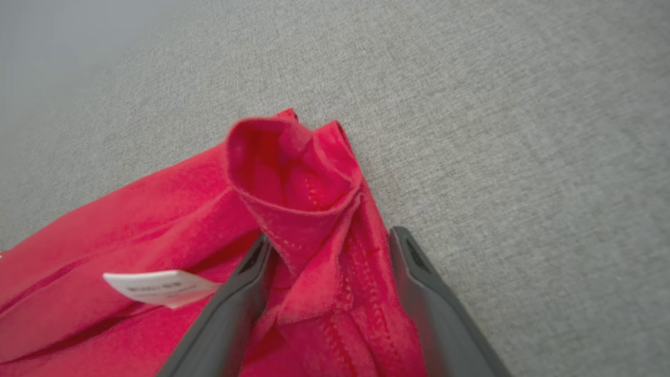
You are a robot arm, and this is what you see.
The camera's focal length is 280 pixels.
Depth to the garment near (291, 178), please. Answer in a sentence.

It's 104 mm away.

So how far away from us is the spot at pixel (610, 105) in this picture? Answer in a sentence.

The camera is 88 mm from the spot at pixel (610, 105).

What's the depth of the spot at pixel (627, 77) in this frame? Tell me briefly.

Roughly 89 mm.

How far back from the lens is the spot at pixel (464, 246)? Tell me briefly.

Depth: 89 mm.

Estimate, in the real 3D scene, the distance from the spot at pixel (295, 43) to the garment near (291, 178). Tell me briefly.

92 mm or so.

depth from camera for the spot at pixel (373, 178)
Answer in a sentence.

I'd say 106 mm.

is the spot at pixel (490, 341) further away than 40 mm from cam

Yes

